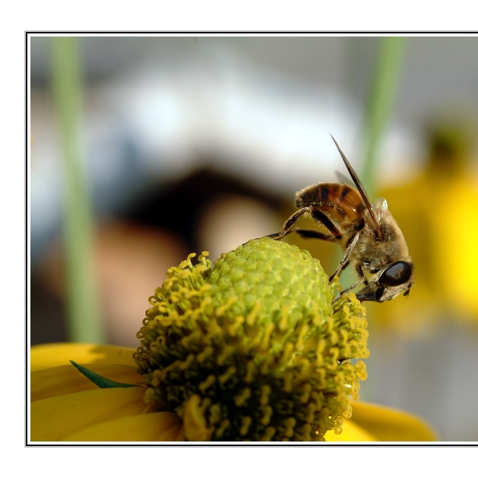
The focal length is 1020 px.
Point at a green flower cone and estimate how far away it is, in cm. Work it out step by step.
Pixel: (252, 346)
Edge pixels: (138, 337), (366, 355)
Span in pixels = √((366 - 138)² + (355 - 337)²) = 229 px
Physical span ≈ 2.0 cm
Depth = focal length · physical span / span in pixels = 1020 · 2.0 / 229 = 8.9 cm
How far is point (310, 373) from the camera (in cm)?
9.0
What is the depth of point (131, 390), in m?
0.090
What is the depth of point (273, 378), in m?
0.089
